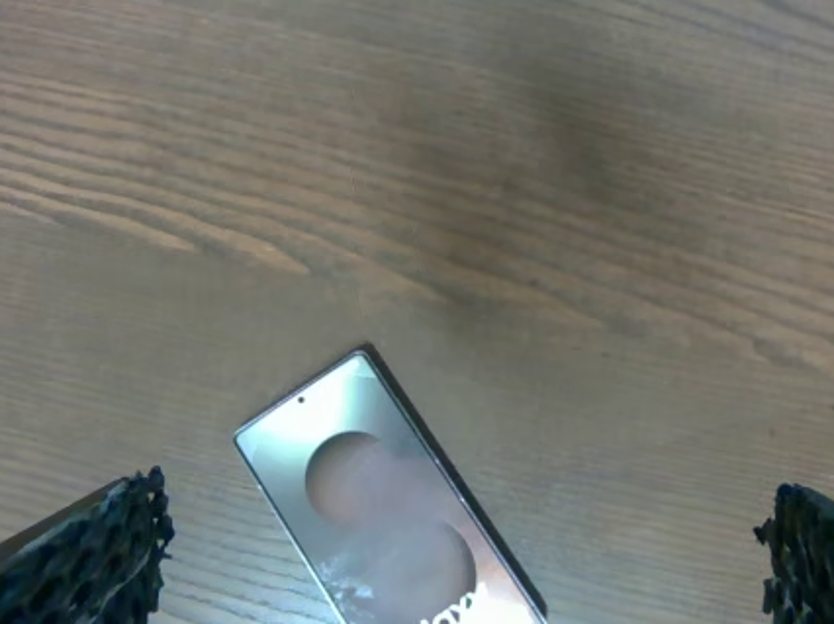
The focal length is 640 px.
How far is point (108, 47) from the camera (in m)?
0.36
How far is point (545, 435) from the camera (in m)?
0.33
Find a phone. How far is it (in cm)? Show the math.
Pixel: (412, 566)
Edges: (318, 582), (463, 486)
Span in pixels = sqrt((463 - 318)**2 + (582 - 486)**2) = 174 px
Physical span ~ 8.2 cm
Distance = focal length * physical span / span in pixels = 640 * 8.2 / 174 = 30.2 cm
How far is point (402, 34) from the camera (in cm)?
37.2
